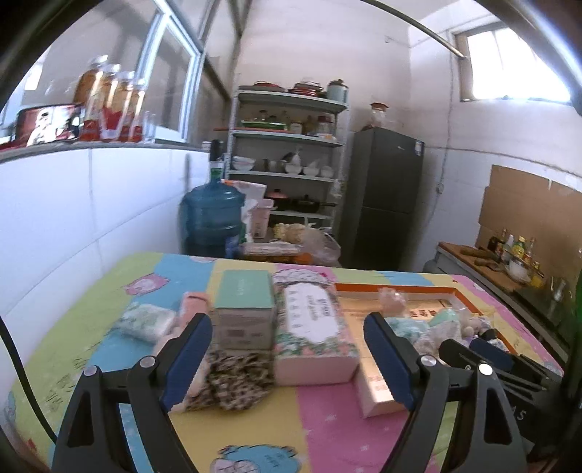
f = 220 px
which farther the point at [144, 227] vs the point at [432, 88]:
the point at [432, 88]
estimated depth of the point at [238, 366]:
20.3 cm
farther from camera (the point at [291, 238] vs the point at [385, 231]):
the point at [385, 231]
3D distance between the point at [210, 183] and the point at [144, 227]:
42.3 cm
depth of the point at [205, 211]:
88.5 cm
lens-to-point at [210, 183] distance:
90.2 cm
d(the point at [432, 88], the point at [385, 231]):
169.0 cm
